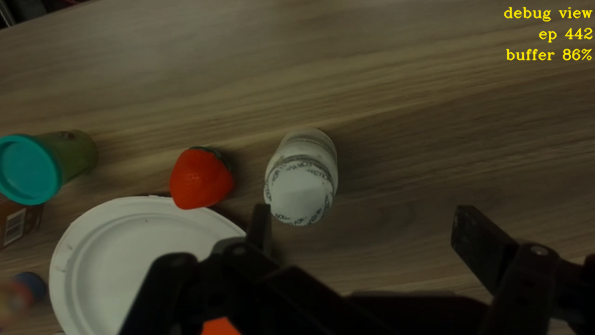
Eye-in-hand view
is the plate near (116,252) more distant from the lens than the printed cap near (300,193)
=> yes
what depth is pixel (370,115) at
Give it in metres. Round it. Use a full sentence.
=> The camera sees pixel (370,115) at a depth of 0.26 metres.
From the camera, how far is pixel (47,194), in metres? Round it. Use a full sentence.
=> Pixel (47,194) lies at roughly 0.24 metres from the camera.
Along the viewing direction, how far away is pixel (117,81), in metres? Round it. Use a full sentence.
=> The camera is separated from pixel (117,81) by 0.27 metres.
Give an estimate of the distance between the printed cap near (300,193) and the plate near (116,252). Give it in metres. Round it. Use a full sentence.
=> The distance separating the printed cap near (300,193) and the plate near (116,252) is roughly 0.22 metres.
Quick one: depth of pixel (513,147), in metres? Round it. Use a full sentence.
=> Pixel (513,147) lies at roughly 0.26 metres from the camera.
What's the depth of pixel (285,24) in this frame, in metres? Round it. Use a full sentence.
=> The distance from the camera to pixel (285,24) is 0.24 metres.
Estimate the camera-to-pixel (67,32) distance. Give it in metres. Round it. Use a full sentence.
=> Pixel (67,32) has a depth from the camera of 0.26 metres.
